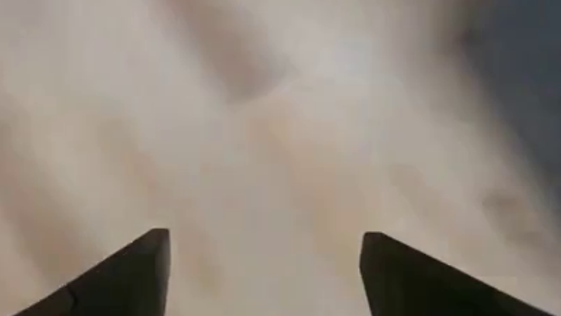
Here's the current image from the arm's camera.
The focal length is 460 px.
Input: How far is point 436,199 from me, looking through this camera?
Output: roughly 22.5 centimetres
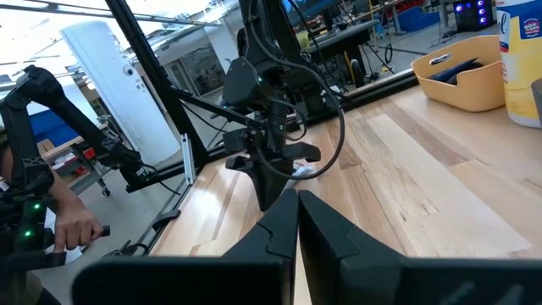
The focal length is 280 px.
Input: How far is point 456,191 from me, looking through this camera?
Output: roughly 32.8 centimetres
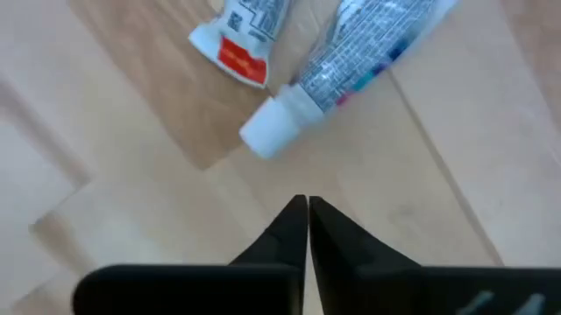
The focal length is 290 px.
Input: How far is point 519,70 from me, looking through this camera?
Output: roughly 10.6 centimetres
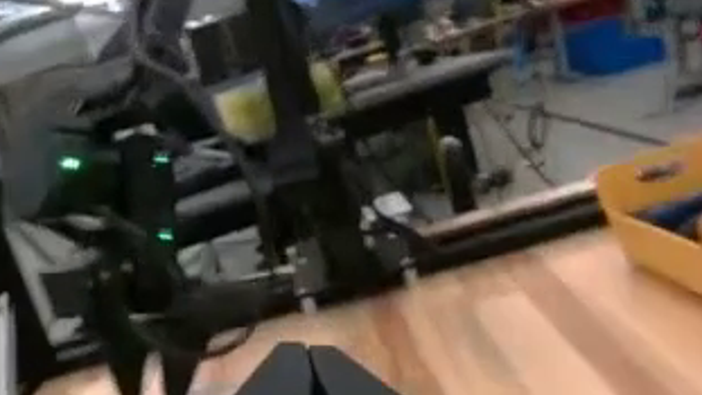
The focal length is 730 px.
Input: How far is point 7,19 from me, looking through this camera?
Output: roughly 466.5 centimetres
